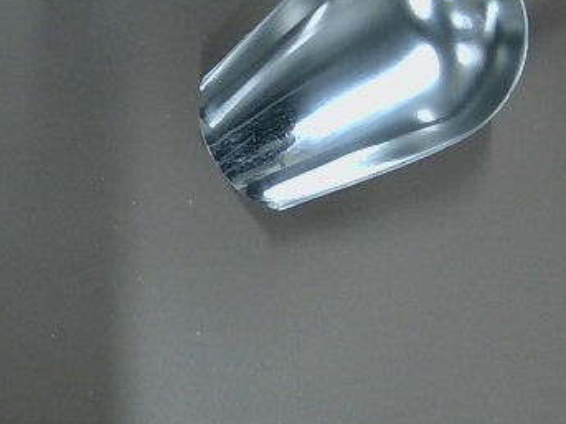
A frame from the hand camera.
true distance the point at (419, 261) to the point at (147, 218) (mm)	132
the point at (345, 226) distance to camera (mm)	373
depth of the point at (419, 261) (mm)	376
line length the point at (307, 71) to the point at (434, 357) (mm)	150
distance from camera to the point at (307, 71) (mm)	345
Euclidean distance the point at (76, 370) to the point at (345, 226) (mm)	148
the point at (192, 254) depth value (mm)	366
